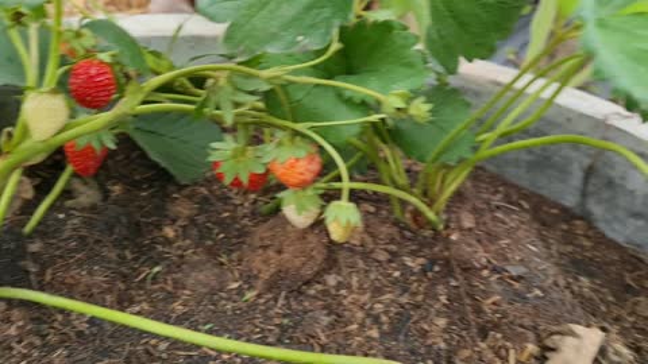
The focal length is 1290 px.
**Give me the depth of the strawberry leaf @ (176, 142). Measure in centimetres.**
About 73.5 centimetres

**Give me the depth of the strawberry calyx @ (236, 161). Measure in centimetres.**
About 61.7 centimetres

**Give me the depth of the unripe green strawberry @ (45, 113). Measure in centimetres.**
About 57.9 centimetres

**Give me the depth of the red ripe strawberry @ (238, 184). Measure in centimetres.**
About 67.4 centimetres

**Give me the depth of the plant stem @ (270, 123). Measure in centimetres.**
About 63.0 centimetres

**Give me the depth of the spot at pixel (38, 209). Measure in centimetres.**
About 69.9 centimetres

